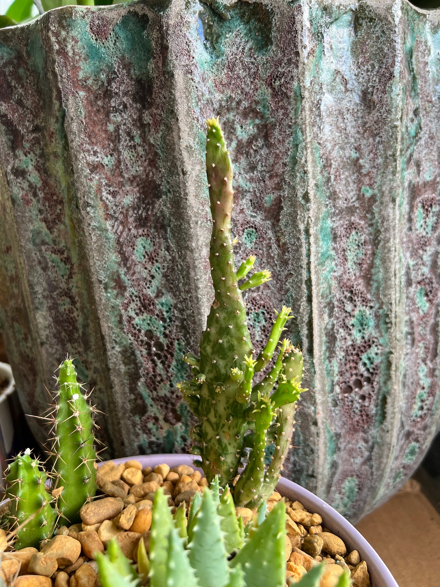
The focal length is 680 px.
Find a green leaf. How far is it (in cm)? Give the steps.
Location: (229, 522)
Endpoints: (224, 489), (234, 550)
Size in pixels = √((234 − 224)² + (550 − 489)²) = 62 px
Physical size ≈ 2.2 cm
Distance from the camera = focal length × physical size / size in pixels = 680 × 2.2 / 62 = 24.1 cm
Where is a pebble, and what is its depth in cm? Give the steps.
Location: (101, 510)
Endpoints: (81, 516), (123, 502)
Size in pixels = √((123 − 81)² + (516 − 502)²) = 44 px
Physical size ≈ 1.9 cm
Distance from the camera = focal length × physical size / size in pixels = 680 × 1.9 / 44 = 29.4 cm
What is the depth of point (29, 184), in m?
0.324
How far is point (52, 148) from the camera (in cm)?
31.3
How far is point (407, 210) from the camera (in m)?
0.326
